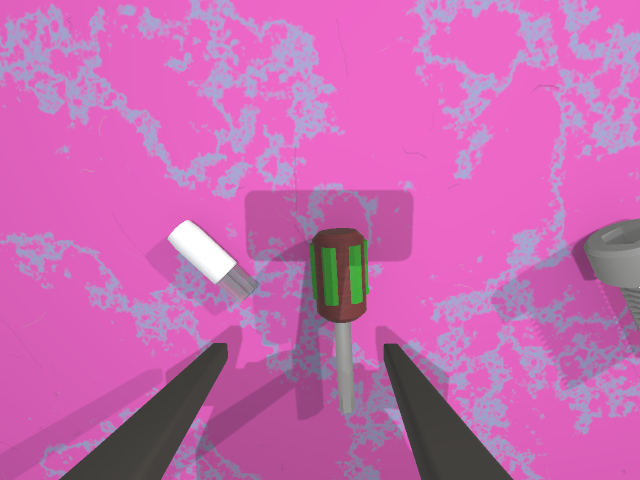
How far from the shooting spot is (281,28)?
13.9 centimetres

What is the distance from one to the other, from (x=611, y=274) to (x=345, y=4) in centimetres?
16.3

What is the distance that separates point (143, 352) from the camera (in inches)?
6.84

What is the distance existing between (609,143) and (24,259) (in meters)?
0.293

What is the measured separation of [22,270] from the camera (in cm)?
16.7

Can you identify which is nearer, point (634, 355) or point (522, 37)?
point (522, 37)

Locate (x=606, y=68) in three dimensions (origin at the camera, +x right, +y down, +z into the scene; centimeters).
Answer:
(12.5, -7.5, 13.8)

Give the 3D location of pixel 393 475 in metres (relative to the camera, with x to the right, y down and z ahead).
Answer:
(0.043, 0.137, 0.183)

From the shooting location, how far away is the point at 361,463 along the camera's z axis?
0.183 metres

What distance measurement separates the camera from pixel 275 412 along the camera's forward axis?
178mm

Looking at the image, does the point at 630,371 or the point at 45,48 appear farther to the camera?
the point at 630,371

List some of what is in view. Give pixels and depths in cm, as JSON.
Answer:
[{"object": "plug", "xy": [212, 260], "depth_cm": 14.8}, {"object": "screwdriver", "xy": [341, 295], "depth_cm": 13.7}]

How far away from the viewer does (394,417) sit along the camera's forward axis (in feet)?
0.577

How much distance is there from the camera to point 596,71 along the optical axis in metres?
0.138

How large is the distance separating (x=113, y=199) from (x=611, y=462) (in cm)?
30.4

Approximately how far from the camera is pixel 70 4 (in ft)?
0.461

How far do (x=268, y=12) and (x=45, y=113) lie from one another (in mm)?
116
